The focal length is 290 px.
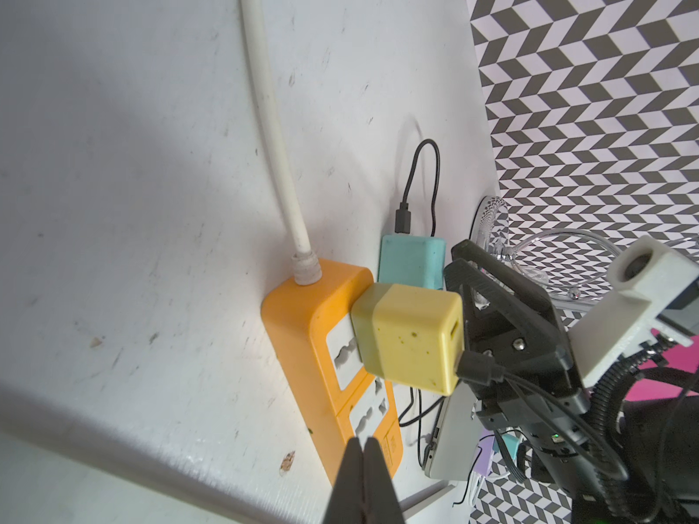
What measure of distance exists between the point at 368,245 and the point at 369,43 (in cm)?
11.8

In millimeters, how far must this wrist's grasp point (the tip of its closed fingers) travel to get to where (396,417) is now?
121

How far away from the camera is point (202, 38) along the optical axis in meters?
0.105

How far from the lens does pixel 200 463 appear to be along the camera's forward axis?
117 millimetres

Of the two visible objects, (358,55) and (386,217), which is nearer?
(358,55)

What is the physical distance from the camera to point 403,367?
139 mm

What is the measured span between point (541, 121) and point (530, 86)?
53 mm

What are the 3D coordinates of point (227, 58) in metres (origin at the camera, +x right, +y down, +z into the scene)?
(-0.046, -0.072, 0.113)

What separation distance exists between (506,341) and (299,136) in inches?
6.91

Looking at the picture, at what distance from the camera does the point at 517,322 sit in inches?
7.40

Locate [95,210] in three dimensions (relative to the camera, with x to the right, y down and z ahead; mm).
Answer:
(-74, -14, 84)

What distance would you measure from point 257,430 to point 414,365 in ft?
0.272

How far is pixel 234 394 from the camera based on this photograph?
12.8cm

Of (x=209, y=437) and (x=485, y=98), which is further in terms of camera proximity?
(x=485, y=98)

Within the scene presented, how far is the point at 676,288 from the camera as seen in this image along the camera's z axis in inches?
6.45

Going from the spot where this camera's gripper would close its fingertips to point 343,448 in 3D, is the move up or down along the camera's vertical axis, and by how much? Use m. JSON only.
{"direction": "down", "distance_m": 0.040}

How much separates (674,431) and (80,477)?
12.04 inches

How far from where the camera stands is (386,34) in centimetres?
20.1

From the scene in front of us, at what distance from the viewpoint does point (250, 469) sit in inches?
5.47

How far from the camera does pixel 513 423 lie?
194mm

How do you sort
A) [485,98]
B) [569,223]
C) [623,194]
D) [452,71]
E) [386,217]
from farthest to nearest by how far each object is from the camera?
[569,223] → [623,194] → [485,98] → [452,71] → [386,217]

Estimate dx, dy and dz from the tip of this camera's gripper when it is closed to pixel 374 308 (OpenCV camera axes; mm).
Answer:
(14, -35, 43)

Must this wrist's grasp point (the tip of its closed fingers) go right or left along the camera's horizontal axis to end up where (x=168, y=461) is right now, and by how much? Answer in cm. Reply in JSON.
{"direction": "left", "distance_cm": 6.7}

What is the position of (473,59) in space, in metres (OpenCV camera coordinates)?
(0.138, -0.210, 0.339)

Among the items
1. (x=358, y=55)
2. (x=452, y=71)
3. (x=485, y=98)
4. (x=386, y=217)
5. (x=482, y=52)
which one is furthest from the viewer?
(x=485, y=98)

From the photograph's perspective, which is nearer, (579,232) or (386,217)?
(386,217)
